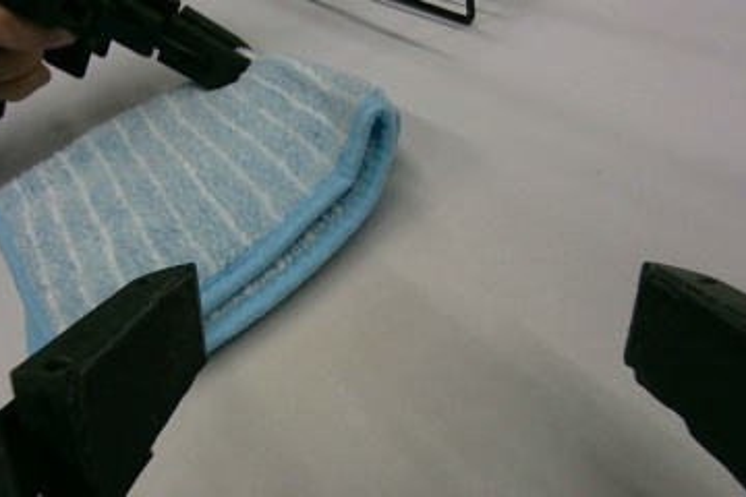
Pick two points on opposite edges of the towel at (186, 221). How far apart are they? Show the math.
Actual size ≈ 15.3 cm
Edges: (22, 304), (397, 117)
Size in pixels = sqrt((397 - 22)^2 + (304 - 117)^2) = 419 px
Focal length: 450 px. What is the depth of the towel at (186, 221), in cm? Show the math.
Distance from the camera = focal length * actual size / size in pixels = 450 * 15.3 / 419 = 16.4 cm
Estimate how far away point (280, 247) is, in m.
0.153
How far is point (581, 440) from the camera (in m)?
0.116
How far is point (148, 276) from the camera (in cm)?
8.3
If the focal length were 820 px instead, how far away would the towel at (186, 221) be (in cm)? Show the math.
Distance from the camera = focal length * actual size / size in pixels = 820 * 15.3 / 419 = 29.9 cm
